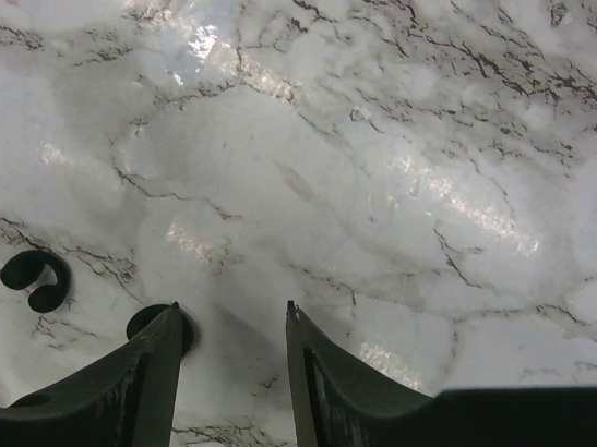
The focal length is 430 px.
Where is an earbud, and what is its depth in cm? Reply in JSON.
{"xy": [23, 269], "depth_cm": 17.5}
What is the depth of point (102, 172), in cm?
17.1
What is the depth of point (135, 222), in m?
0.17
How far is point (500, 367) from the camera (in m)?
0.17
